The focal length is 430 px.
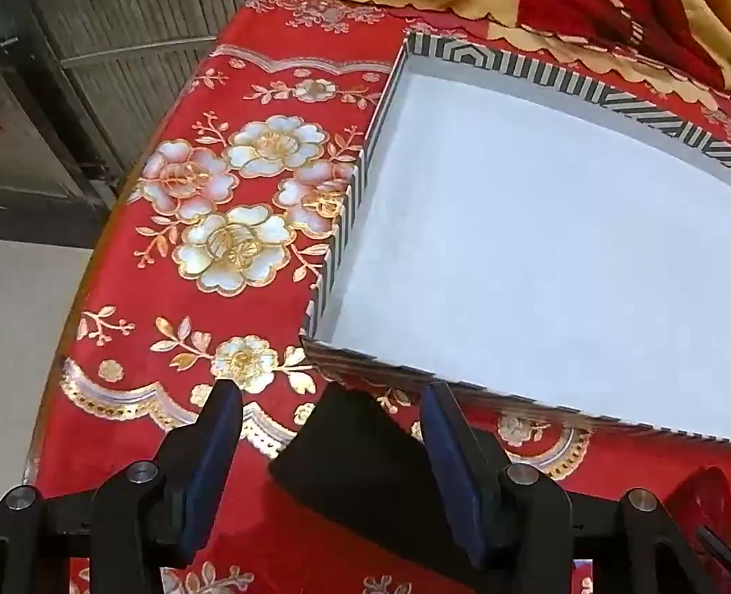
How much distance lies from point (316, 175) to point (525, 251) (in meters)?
0.126

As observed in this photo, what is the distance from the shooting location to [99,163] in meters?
1.041

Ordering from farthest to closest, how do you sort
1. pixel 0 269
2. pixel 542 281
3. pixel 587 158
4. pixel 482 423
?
1. pixel 0 269
2. pixel 587 158
3. pixel 542 281
4. pixel 482 423

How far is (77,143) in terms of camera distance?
37.23 inches

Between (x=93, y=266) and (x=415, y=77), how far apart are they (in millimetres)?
245

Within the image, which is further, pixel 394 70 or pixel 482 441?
pixel 394 70

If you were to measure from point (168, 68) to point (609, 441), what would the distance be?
0.960 meters

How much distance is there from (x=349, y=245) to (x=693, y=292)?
0.712 ft

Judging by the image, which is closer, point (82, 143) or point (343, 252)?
point (343, 252)

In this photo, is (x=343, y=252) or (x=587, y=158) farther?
(x=587, y=158)

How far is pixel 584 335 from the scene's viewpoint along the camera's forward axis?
0.650ft

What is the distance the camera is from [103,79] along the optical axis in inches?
30.10

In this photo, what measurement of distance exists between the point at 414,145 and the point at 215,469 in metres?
0.217

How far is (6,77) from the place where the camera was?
62.7 centimetres

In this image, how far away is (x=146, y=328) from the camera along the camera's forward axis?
0.194 m

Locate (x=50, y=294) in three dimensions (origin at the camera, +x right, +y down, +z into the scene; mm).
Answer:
(-1000, -4, 1097)

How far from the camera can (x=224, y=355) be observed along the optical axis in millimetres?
193

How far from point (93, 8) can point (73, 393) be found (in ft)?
2.819

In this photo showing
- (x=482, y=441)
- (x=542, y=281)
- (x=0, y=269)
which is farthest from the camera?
(x=0, y=269)

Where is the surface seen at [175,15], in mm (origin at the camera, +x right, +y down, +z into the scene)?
(-350, -538, 625)

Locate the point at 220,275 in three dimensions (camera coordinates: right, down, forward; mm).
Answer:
(-74, -11, 211)

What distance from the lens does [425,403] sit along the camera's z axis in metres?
0.119

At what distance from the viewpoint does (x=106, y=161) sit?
1.026m
